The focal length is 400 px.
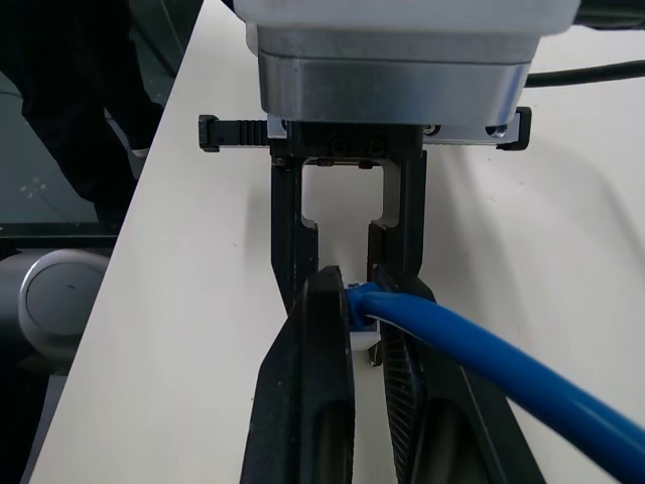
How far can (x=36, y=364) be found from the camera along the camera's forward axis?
0.273 m

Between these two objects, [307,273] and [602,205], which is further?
[602,205]

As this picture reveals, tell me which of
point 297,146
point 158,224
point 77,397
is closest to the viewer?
point 297,146

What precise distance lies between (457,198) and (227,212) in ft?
0.350

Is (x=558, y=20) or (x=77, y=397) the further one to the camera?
(x=77, y=397)

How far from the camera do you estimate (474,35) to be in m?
0.066

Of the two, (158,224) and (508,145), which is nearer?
(508,145)

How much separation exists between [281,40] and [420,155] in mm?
57

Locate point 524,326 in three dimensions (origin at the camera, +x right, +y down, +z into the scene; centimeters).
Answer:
(7.9, 3.2, 15.3)

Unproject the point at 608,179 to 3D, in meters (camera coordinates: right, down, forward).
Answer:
(0.136, -0.030, 0.186)

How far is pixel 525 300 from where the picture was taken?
0.518 feet

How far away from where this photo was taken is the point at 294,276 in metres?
0.123

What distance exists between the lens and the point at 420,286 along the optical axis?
0.275 ft

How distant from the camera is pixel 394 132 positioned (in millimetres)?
109

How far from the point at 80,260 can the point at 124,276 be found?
0.153 meters

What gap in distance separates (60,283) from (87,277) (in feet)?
0.055

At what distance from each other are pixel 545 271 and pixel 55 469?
19.7 centimetres

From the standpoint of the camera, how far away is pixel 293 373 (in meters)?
0.064

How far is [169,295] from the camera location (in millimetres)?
166

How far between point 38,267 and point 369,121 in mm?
289

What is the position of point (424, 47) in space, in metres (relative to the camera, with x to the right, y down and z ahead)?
(0.019, -0.034, 0.070)

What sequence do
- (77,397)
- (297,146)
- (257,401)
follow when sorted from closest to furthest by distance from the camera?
(257,401) → (297,146) → (77,397)

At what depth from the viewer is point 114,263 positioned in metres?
0.175
